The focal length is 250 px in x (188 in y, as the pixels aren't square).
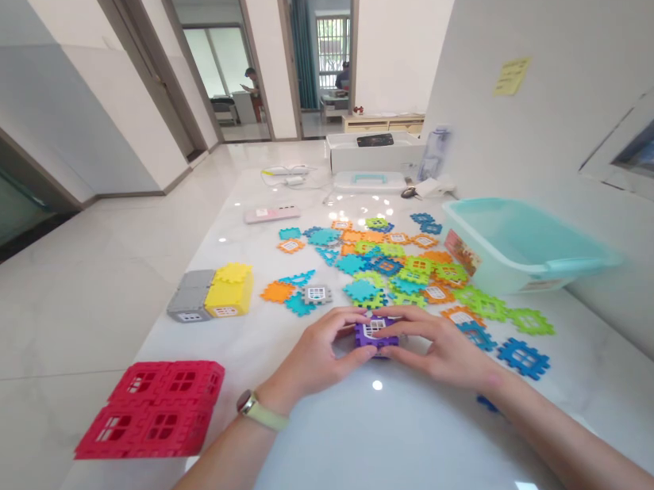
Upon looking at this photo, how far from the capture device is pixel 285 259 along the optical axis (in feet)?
1.748

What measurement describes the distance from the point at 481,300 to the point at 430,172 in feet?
1.861

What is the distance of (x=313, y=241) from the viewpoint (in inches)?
22.72

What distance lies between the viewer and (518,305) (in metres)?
0.412

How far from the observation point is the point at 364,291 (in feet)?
1.434

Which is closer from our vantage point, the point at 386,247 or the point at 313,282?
the point at 313,282

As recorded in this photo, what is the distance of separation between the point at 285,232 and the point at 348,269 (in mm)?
216

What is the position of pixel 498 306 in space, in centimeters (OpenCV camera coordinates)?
(28.5, 13.3, 41.1)

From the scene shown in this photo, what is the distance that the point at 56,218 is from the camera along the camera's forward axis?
2.386 meters

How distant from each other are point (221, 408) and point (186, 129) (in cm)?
382.6

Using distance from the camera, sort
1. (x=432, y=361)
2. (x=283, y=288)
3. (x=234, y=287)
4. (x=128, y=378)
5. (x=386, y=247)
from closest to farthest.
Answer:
(x=432, y=361) → (x=128, y=378) → (x=234, y=287) → (x=283, y=288) → (x=386, y=247)

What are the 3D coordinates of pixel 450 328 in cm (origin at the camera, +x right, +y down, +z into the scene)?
(13.9, 12.3, 28.3)

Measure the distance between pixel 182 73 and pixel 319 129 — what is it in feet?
11.482

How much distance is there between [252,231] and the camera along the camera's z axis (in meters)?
0.625

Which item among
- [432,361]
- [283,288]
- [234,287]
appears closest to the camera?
[432,361]

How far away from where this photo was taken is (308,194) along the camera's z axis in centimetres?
78.9

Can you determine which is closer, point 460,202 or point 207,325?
point 207,325

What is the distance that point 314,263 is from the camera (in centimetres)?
51.6

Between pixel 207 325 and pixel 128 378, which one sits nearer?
pixel 128 378

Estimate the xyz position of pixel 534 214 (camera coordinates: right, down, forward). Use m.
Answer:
(0.393, -0.077, 0.456)

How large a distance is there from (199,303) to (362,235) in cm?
37.9

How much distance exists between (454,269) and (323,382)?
34.1 cm

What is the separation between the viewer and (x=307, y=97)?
5770 millimetres
